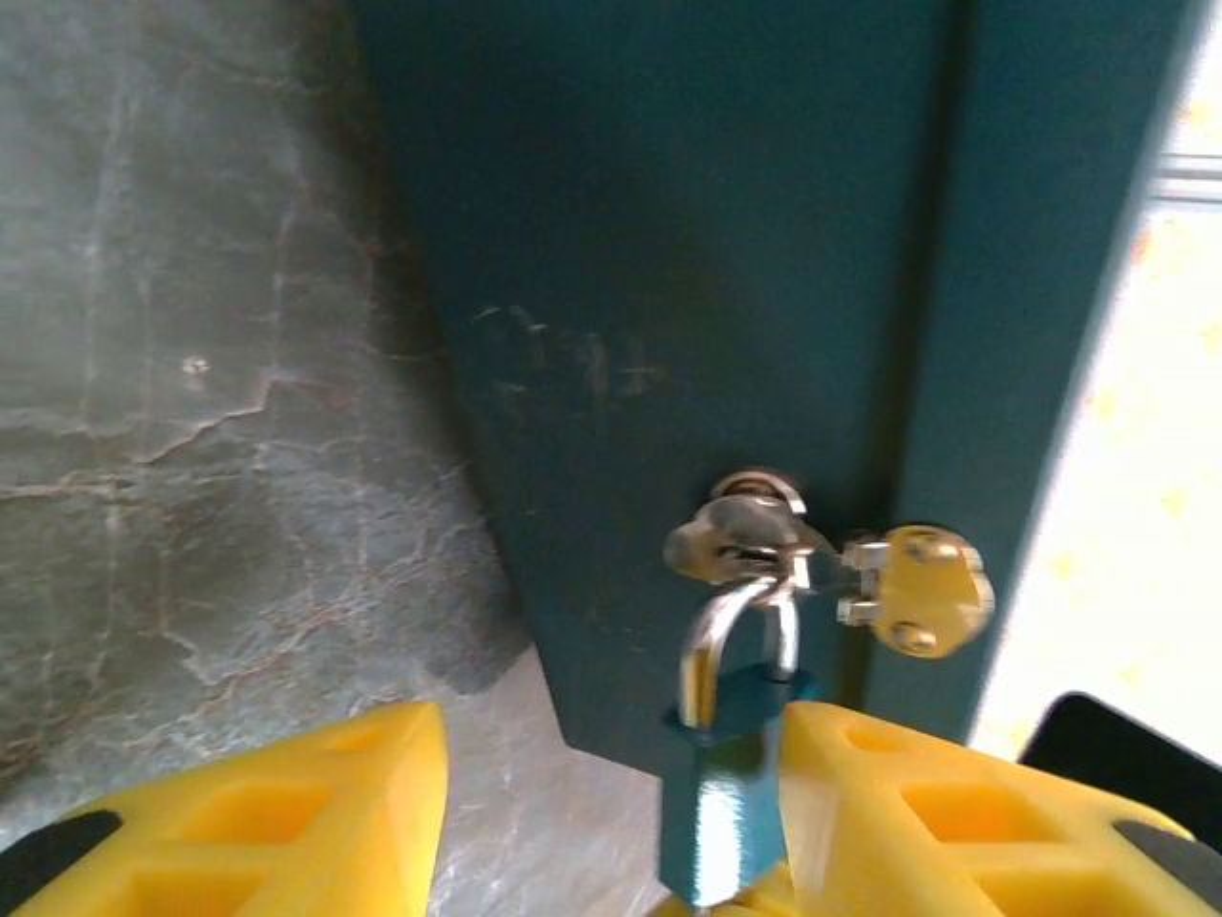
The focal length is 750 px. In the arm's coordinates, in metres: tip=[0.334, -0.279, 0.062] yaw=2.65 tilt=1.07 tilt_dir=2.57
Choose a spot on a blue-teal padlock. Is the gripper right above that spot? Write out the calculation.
Blue-teal padlock: pixel (726, 812)
Spot straight below the gripper: (611, 738)
Error right in the picture ~ 0.004 m
Error up in the picture ~ -0.009 m
Picture right, in the arm's axes = (cos(yaw), sin(yaw)) = (cos(2.65), sin(2.65)) = (-0.882, 0.472)
Picture up, in the arm's axes = (-sin(yaw), cos(yaw)) = (-0.472, -0.882)
Move = error right * picture right + error up * picture up = 0.004 * (-0.882, 0.472) + (-0.009) * (-0.472, -0.882) = (0.001, 0.010) m
Goal = tip + move = (0.334, -0.279) + (0.001, 0.010) = (0.335, -0.269) m
Distance to move = sqrt(0.001**2 + 0.010**2) = 0.010 m
Lined up (within 0.02 m)? 0.010 < 0.02, so yes
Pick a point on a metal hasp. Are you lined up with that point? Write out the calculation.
Metal hasp: pixel (749, 532)
Spot straight below the gripper: (611, 738)
Error right in the picture ~ 0.022 m
Error up in the picture ~ 0.021 m
Picture right, in the arm's axes = (cos(yaw), sin(yaw)) = (cos(2.65), sin(2.65)) = (-0.882, 0.472)
Picture up, in the arm's axes = (-sin(yaw), cos(yaw)) = (-0.472, -0.882)
Move = error right * picture right + error up * picture up = 0.022 * (-0.882, 0.472) + 0.021 * (-0.472, -0.882) = (-0.029, -0.008) m
Goal = tip + move = (0.334, -0.279) + (-0.029, -0.008) = (0.305, -0.287) m
Distance to move = sqrt((-0.029)**2 + (-0.008)**2) = 0.030 m
Lined up (within 0.02 m)? 0.030 >= 0.02, so no
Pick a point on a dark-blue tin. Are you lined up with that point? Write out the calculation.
Dark-blue tin: pixel (726, 249)
Spot straight below the gripper: (611, 738)
Error right in the picture ~ 0.023 m
Error up in the picture ~ 0.056 m
Picture right, in the arm's axes = (cos(yaw), sin(yaw)) = (cos(2.65), sin(2.65)) = (-0.882, 0.472)
Picture up, in the arm's axes = (-sin(yaw), cos(yaw)) = (-0.472, -0.882)
Move = error right * picture right + error up * picture up = 0.023 * (-0.882, 0.472) + 0.056 * (-0.472, -0.882) = (-0.047, -0.039) m
Goal = tip + move = (0.334, -0.279) + (-0.047, -0.039) = (0.287, -0.318) m
Distance to move = sqrt((-0.047)**2 + (-0.039)**2) = 0.061 m
Lined up (within 0.02 m)? 0.061 >= 0.02, so no
